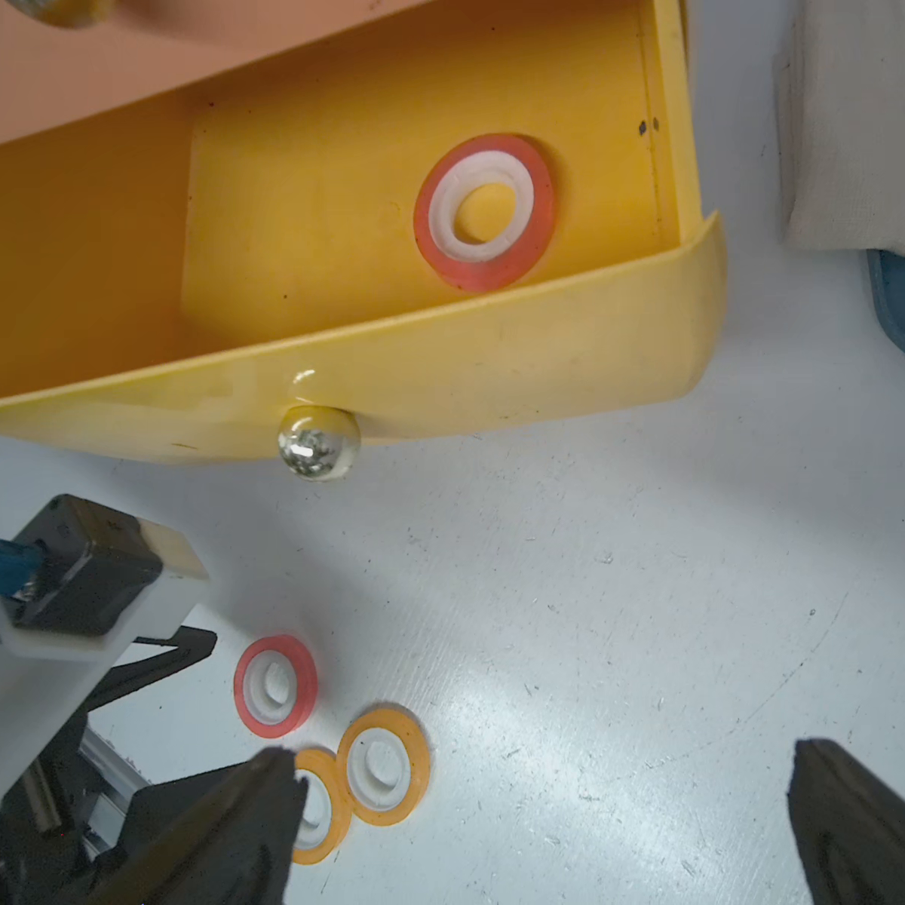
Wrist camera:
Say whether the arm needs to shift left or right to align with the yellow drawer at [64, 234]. Pretty sure it's left.
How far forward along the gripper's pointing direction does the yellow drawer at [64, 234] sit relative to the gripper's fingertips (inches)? 5.5 inches along the approach axis.
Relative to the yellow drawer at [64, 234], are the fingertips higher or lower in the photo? In the photo, the fingertips appear lower than the yellow drawer at [64, 234].
